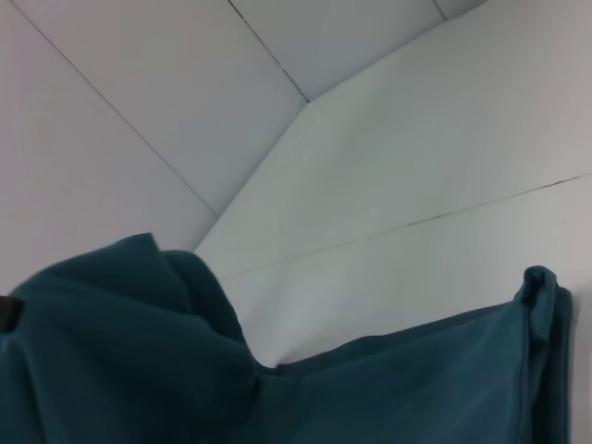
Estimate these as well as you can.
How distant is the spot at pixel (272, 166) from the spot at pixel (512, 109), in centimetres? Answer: Roughly 59.4 centimetres in a straight line.
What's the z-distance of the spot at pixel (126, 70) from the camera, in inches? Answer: It's 40.2 inches away.
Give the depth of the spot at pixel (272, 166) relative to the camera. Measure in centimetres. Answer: About 112.5 centimetres from the camera.
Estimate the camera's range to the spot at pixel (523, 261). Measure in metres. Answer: Looks like 0.412 metres.
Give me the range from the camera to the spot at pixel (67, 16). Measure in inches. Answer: About 37.9 inches.
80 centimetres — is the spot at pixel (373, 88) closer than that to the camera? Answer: No.
